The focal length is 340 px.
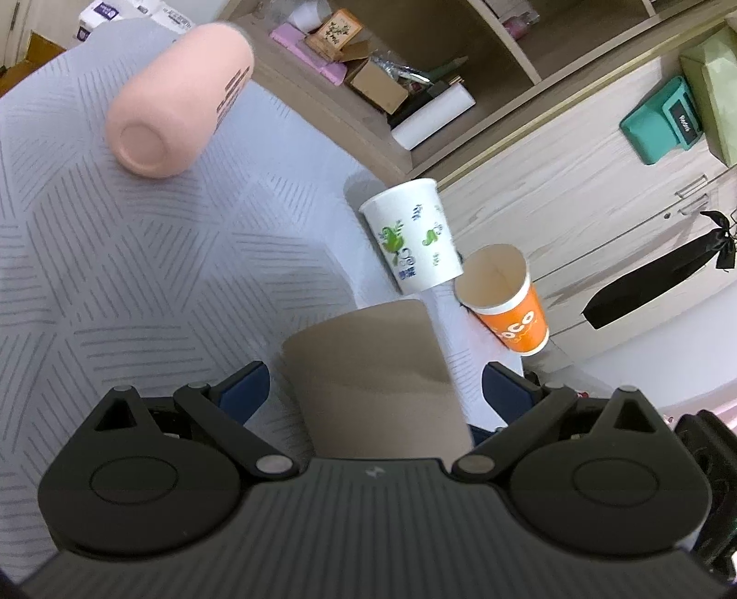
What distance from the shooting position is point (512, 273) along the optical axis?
32.7 centimetres

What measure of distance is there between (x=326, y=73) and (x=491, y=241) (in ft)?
1.585

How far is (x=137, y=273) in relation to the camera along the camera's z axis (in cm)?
13.2

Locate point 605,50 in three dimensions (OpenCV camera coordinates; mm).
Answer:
(408, -409, 389)

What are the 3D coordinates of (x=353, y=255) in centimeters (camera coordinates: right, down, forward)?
(-1.5, -2.1, 25.8)

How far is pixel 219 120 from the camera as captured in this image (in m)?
0.158

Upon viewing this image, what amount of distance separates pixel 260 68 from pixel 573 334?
119.5cm

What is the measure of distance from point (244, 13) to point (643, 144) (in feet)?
2.508

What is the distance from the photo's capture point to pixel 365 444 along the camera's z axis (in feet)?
0.403

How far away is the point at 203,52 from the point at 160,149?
63mm

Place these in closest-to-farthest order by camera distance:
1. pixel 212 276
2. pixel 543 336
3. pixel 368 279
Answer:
1. pixel 212 276
2. pixel 368 279
3. pixel 543 336

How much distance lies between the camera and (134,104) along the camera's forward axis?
0.111 meters

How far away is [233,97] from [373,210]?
5.22 inches

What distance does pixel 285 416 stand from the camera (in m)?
0.160

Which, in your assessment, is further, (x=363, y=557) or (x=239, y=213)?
(x=239, y=213)

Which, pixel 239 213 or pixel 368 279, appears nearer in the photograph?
pixel 239 213

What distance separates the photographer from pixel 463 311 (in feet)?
1.174

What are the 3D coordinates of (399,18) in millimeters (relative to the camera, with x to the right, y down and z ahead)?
(61, -602, 607)

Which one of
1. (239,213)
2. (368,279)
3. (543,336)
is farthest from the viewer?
(543,336)

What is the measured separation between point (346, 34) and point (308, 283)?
24.89 inches

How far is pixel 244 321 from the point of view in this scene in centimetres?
16.7

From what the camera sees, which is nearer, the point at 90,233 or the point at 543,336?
the point at 90,233

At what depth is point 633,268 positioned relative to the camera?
738 mm
